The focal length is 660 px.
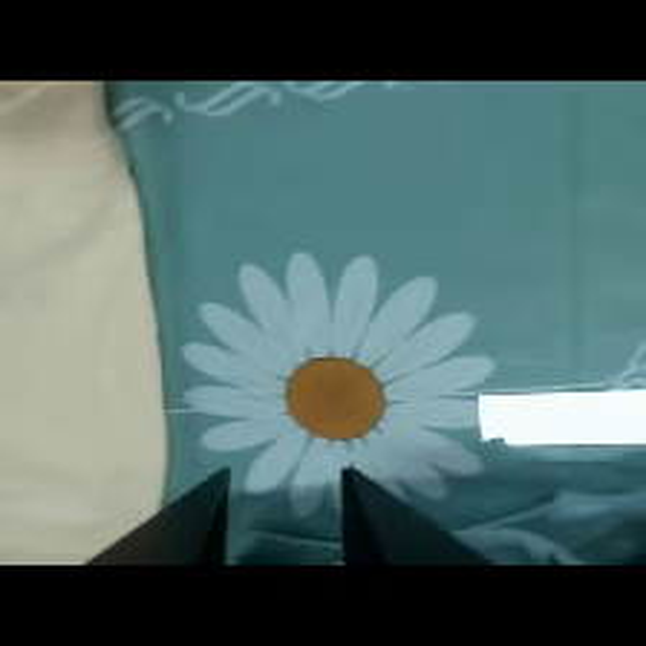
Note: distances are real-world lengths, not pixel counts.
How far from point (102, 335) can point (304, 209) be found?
98 mm

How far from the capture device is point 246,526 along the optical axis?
0.31 metres

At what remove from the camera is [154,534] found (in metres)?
0.14

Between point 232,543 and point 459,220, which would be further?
point 232,543

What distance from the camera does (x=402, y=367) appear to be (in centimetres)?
25.7

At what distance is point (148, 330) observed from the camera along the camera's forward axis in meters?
0.26

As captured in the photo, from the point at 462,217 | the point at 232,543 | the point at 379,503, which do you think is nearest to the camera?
the point at 379,503

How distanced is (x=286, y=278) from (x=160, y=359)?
0.212 feet

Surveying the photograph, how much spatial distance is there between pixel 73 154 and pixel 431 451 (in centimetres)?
17.7

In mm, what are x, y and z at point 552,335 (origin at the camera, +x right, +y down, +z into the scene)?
(101, -9, 245)

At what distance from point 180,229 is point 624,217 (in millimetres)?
153

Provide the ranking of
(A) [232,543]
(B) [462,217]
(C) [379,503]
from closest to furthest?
1. (C) [379,503]
2. (B) [462,217]
3. (A) [232,543]

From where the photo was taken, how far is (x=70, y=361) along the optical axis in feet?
0.91

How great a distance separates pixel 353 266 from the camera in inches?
9.48

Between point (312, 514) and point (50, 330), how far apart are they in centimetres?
13.8

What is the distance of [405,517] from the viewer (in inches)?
6.15

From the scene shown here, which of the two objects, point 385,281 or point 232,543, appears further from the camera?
point 232,543

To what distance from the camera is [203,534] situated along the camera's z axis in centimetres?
15.1

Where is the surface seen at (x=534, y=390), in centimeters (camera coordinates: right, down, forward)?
(9.8, 1.2, 25.5)

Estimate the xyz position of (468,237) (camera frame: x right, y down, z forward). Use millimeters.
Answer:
(66, -42, 231)

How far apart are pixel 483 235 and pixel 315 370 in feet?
0.27

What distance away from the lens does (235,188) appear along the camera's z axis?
0.762 ft
